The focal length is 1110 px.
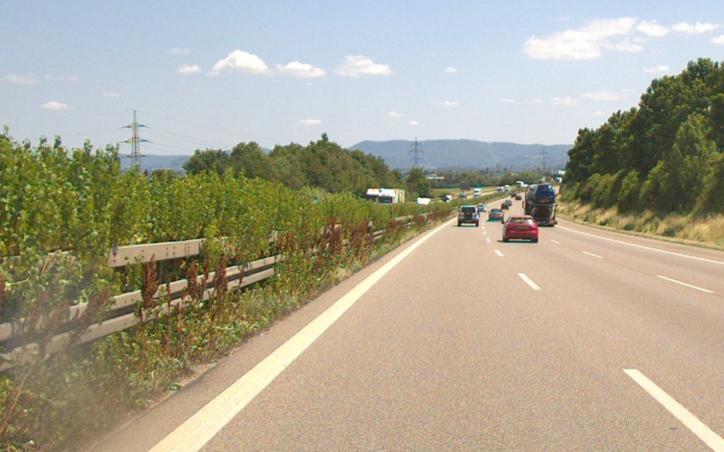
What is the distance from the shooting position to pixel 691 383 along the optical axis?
10.0m

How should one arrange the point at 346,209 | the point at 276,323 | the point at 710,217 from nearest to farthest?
the point at 276,323 < the point at 346,209 < the point at 710,217

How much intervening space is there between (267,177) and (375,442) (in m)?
13.5

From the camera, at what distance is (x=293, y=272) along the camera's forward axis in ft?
62.0

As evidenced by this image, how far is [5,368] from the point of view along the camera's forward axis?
6841 millimetres

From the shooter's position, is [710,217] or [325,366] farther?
[710,217]

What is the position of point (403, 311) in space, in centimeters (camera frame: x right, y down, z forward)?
(66, 127, 1729)

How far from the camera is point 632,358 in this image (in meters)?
11.7

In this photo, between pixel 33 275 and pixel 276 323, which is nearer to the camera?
pixel 33 275

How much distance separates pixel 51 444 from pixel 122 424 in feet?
3.12

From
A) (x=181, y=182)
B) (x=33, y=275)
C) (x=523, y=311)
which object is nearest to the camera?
(x=33, y=275)

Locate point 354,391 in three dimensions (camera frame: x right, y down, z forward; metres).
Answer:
(-0.06, 1.36, 9.60)

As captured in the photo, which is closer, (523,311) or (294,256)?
(523,311)

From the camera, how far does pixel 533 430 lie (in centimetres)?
786

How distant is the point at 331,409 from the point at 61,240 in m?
2.36

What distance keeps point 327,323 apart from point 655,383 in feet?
20.4

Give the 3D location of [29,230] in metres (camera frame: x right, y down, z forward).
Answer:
(-2.48, 0.03, 8.61)

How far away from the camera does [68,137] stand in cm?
993

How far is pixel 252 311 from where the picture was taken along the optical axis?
605 inches

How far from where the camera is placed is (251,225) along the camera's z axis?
16488mm

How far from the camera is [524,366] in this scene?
36.6 ft

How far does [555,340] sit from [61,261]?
6.88m

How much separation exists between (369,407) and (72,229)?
2617 millimetres
